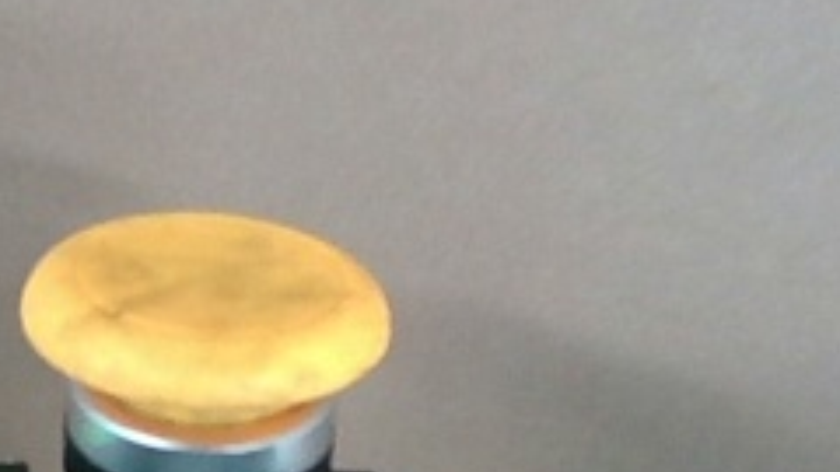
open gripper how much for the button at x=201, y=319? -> 38 millimeters
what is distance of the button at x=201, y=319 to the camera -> 140 millimeters
